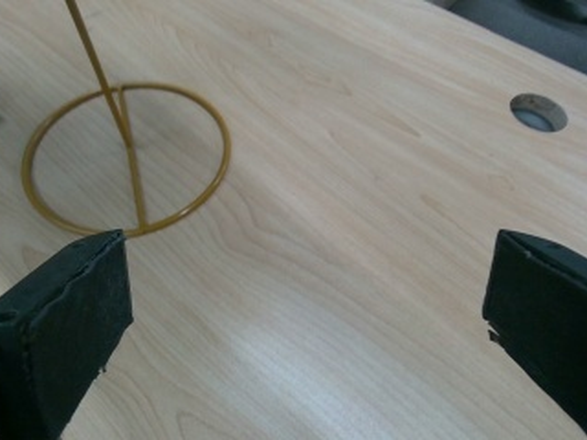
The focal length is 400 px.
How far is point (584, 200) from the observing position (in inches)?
12.38

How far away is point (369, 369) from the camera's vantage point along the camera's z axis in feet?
0.769

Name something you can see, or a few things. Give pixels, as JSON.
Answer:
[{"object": "ring", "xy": [127, 162]}]

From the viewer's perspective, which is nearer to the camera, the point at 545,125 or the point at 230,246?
the point at 230,246

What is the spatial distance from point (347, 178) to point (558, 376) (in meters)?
0.243

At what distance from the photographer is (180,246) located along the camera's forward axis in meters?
0.267

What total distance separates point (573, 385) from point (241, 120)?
302 mm

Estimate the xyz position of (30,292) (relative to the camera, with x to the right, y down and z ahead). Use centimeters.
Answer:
(-4.3, 1.2, 6.3)

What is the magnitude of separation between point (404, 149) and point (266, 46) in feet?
0.569

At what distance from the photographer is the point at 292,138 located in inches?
12.90

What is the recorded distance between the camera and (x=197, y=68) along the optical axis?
36.7 centimetres

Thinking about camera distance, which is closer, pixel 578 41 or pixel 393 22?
pixel 393 22

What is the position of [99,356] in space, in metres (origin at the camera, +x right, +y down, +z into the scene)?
(-0.038, 0.027, 0.076)

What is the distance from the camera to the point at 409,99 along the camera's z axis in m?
0.363

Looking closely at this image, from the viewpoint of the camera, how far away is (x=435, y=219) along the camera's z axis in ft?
0.968

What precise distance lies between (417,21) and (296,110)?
197 mm

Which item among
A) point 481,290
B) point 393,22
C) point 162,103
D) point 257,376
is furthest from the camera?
point 393,22

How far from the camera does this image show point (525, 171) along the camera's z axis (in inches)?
12.85
